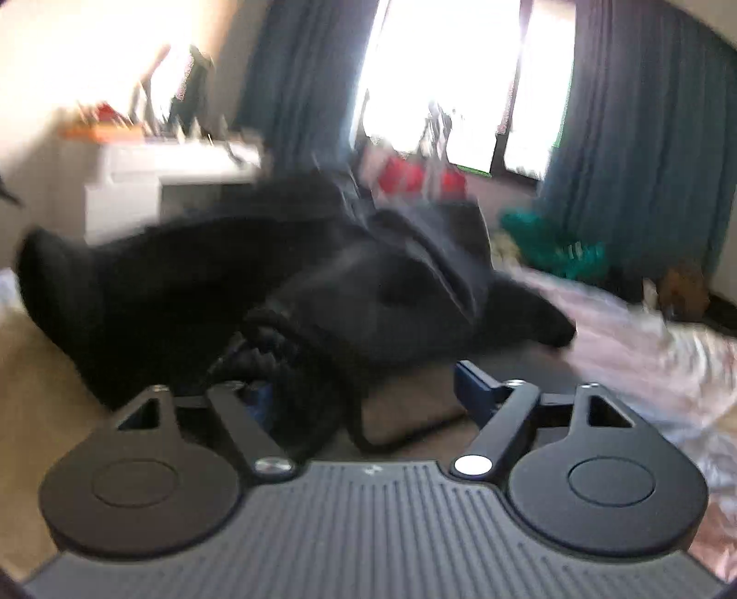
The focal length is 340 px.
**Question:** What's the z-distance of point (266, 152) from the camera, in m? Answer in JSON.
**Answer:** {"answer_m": 2.03}

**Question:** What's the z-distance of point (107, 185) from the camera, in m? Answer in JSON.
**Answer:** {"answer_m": 0.93}

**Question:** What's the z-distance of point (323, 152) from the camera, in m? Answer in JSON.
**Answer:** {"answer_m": 1.95}

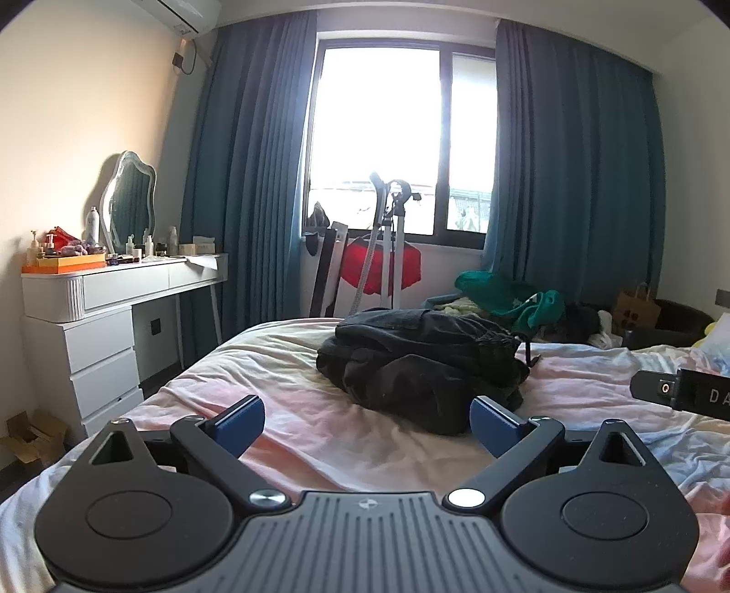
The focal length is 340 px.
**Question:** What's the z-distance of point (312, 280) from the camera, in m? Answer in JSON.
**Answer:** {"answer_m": 2.10}

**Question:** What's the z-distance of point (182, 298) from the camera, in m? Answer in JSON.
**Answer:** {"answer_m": 2.03}

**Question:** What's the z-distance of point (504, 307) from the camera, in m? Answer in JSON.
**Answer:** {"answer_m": 1.71}

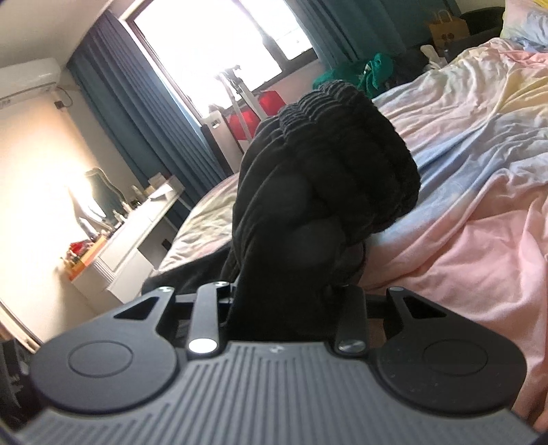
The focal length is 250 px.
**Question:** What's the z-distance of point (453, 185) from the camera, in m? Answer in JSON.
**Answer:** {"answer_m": 0.27}

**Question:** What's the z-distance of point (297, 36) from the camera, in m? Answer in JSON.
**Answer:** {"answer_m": 1.71}

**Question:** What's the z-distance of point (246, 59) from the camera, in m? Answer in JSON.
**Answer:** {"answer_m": 1.86}

